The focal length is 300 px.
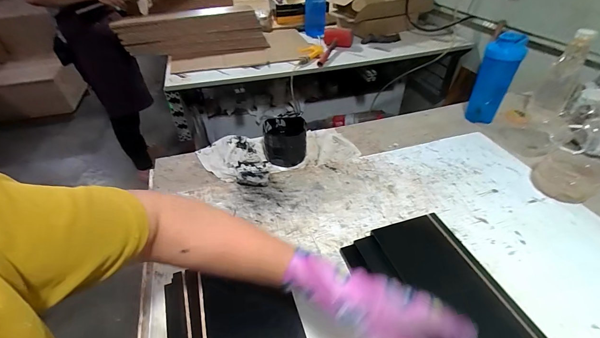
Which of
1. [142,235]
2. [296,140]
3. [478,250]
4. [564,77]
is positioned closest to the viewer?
[142,235]

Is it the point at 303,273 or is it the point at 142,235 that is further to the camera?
the point at 303,273

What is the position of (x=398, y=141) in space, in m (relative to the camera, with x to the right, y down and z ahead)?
(0.260, -0.072, 0.799)

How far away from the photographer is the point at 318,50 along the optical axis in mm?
1418

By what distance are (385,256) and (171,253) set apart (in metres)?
0.348

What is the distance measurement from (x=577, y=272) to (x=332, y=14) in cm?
148.0

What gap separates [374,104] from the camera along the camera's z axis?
1.842m

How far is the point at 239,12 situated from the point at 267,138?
1.096 metres

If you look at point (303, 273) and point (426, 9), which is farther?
point (426, 9)

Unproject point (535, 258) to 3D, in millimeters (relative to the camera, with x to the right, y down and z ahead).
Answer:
(406, 155, 529)

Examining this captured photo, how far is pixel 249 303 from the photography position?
1.248 ft

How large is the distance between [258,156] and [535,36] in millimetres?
1106

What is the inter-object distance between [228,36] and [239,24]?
0.286 ft

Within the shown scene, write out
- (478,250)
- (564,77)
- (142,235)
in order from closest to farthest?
(142,235), (478,250), (564,77)

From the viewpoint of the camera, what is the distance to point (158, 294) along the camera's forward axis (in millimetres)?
472

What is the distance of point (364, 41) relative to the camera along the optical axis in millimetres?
1489

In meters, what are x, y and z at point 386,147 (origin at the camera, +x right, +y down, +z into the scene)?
(0.223, -0.056, 0.781)

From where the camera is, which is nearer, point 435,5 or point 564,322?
point 564,322

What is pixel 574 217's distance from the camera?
60.0 centimetres

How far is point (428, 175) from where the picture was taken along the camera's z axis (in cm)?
69.7

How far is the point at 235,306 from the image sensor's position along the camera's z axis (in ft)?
1.240

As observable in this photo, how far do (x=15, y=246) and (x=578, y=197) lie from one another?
848 mm

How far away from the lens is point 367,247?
523 mm
